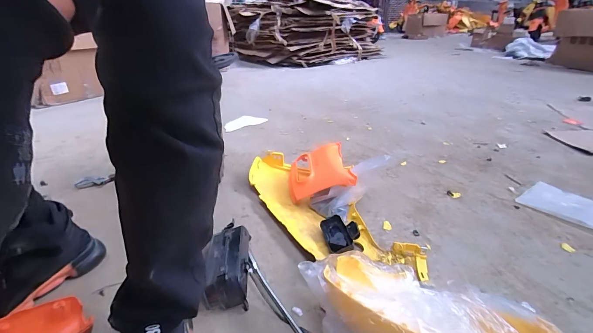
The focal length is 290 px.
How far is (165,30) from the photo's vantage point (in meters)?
0.236

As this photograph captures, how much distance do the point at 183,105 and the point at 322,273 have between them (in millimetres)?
318

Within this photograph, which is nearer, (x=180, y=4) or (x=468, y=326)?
(x=180, y=4)

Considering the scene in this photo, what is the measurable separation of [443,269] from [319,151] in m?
0.438

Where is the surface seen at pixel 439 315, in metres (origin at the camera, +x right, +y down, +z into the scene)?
(0.193, 0.201, 0.397)

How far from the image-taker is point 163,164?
28.7 cm

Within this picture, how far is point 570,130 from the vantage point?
1266mm

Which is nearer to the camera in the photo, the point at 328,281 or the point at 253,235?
the point at 328,281

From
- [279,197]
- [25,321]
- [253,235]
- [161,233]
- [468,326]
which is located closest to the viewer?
[161,233]

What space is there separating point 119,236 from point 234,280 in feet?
1.094

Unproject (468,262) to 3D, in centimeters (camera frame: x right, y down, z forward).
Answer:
(36.2, 20.1, 61.9)

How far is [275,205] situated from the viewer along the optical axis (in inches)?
30.79

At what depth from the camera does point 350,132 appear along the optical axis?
53.26 inches

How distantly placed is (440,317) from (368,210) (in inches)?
16.51

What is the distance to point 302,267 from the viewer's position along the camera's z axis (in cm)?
47.0

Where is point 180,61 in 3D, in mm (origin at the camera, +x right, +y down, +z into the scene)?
(-97, -88, 246)

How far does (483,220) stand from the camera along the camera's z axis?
760 millimetres

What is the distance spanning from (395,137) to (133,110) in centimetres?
117.3

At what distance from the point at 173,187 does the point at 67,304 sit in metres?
0.347

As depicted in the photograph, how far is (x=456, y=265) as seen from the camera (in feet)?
1.977

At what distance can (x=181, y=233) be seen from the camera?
1.035ft

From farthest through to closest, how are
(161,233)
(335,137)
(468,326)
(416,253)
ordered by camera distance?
(335,137) > (416,253) > (468,326) > (161,233)

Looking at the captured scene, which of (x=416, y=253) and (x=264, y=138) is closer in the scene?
(x=416, y=253)
